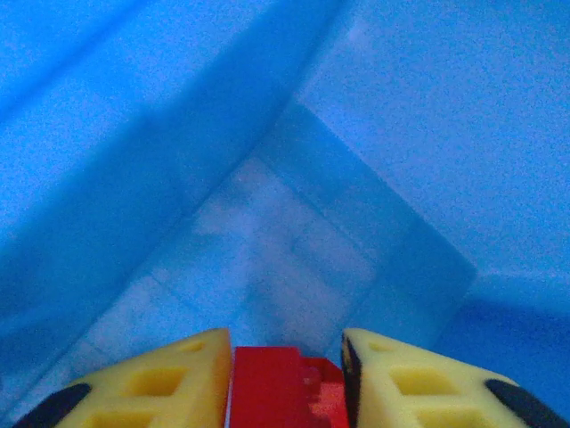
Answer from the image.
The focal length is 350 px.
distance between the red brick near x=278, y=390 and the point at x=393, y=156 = 105 mm
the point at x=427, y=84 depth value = 107 mm
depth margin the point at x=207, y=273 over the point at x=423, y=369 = 77 mm
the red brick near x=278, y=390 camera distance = 77 mm
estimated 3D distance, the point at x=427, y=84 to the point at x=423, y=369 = 82 mm
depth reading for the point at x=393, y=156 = 146 mm
